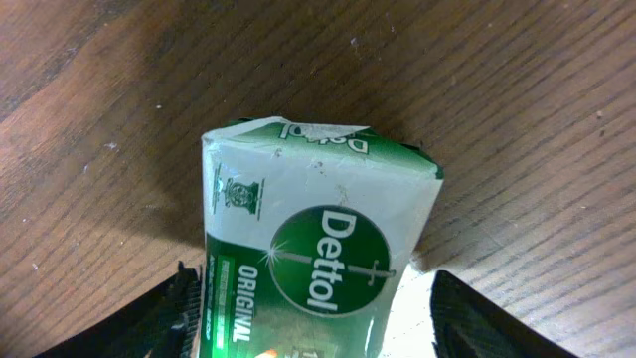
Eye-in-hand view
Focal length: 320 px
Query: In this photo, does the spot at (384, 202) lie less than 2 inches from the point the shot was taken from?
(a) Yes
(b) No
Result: b
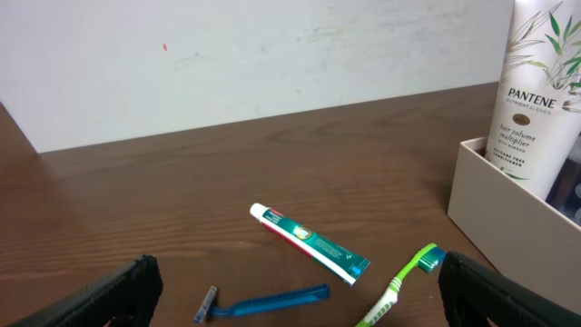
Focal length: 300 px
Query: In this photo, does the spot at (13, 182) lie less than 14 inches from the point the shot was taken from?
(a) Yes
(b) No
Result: b
